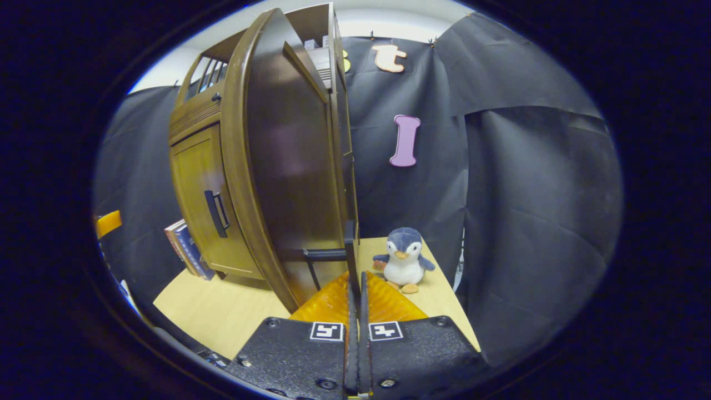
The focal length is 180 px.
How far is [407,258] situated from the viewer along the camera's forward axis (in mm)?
450

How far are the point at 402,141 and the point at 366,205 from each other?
1.424ft

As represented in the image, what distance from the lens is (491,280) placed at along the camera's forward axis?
1.802ft

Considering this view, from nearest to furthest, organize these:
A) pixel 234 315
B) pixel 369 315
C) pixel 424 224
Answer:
pixel 369 315, pixel 234 315, pixel 424 224

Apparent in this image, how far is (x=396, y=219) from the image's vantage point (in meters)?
0.992

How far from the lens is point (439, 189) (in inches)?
36.21

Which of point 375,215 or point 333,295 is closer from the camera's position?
point 333,295

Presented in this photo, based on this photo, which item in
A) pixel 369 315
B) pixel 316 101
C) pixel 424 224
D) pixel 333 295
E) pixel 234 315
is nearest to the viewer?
pixel 369 315

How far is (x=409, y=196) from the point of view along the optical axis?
37.07 inches

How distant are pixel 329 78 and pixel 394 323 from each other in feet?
1.293

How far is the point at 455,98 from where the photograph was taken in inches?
25.91

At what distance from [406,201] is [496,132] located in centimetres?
62.5

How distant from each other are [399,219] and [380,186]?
0.246 m

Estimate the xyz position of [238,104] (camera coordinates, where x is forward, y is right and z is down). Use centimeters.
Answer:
(6.4, -6.4, -6.1)

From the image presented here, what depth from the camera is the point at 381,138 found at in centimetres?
82.8

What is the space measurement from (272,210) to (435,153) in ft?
3.089

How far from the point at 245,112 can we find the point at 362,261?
646 millimetres

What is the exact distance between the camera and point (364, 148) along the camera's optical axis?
33.41 inches

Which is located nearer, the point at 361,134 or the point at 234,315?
the point at 234,315

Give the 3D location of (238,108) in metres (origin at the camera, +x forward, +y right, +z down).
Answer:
(0.065, -0.064, -0.058)

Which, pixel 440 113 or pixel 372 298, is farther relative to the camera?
pixel 440 113

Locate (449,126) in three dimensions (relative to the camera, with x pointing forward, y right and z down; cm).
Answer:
(79.5, 51.2, -48.6)

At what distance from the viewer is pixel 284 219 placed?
129 millimetres
